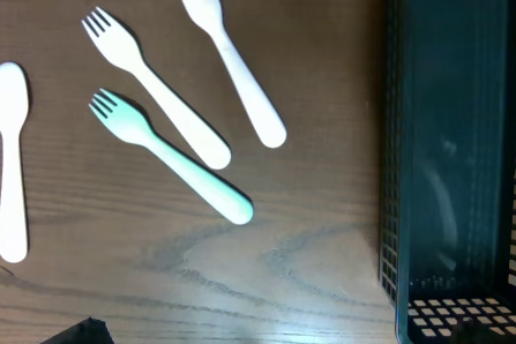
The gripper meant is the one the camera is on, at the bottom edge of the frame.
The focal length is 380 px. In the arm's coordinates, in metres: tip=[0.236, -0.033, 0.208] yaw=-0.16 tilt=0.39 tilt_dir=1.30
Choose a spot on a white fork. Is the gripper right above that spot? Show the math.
White fork: pixel (110, 36)
Going straight down, the gripper lands at: (263, 229)
Error right in the picture ≈ -0.121 m
Error up in the picture ≈ 0.152 m
Picture right, in the arm's axes = (cos(yaw), sin(yaw)) = (cos(-0.16), sin(-0.16)) = (0.987, -0.159)
Picture up, in the arm's axes = (-sin(yaw), cos(yaw)) = (0.159, 0.987)
Move = error right * picture right + error up * picture up = -0.121 * (0.987, -0.159) + 0.152 * (0.159, 0.987) = (-0.095, 0.169) m
Target = tip + move = (0.236, -0.033) + (-0.095, 0.169) = (0.141, 0.136) m
Length of the move = sqrt((-0.095)^2 + 0.169^2) = 0.194 m
Lined up (within 0.02 m)? 0.194 >= 0.02, so no
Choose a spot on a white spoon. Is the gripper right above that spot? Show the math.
White spoon: pixel (5, 91)
Going straight down, the gripper lands at: (263, 229)
Error right in the picture ≈ -0.206 m
Error up in the picture ≈ 0.109 m
Picture right, in the arm's axes = (cos(yaw), sin(yaw)) = (cos(-0.16), sin(-0.16)) = (0.987, -0.159)
Picture up, in the arm's axes = (-sin(yaw), cos(yaw)) = (0.159, 0.987)
Move = error right * picture right + error up * picture up = -0.206 * (0.987, -0.159) + 0.109 * (0.159, 0.987) = (-0.186, 0.140) m
Target = tip + move = (0.236, -0.033) + (-0.186, 0.140) = (0.050, 0.107) m
Length of the move = sqrt((-0.186)^2 + 0.140^2) = 0.233 m
Lined up (within 0.02 m)? 0.233 >= 0.02, so no
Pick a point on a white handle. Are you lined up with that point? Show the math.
White handle: pixel (202, 139)
Going straight down, the gripper lands at: (263, 229)
Error right in the picture ≈ -0.049 m
Error up in the picture ≈ 0.073 m
Picture right, in the arm's axes = (cos(yaw), sin(yaw)) = (cos(-0.16), sin(-0.16)) = (0.987, -0.159)
Picture up, in the arm's axes = (-sin(yaw), cos(yaw)) = (0.159, 0.987)
Move = error right * picture right + error up * picture up = -0.049 * (0.987, -0.159) + 0.073 * (0.159, 0.987) = (-0.037, 0.080) m
Target = tip + move = (0.236, -0.033) + (-0.037, 0.080) = (0.199, 0.047) m
Length of the move = sqrt((-0.037)^2 + 0.080^2) = 0.088 m
Lined up (within 0.02 m)? 0.088 >= 0.02, so no
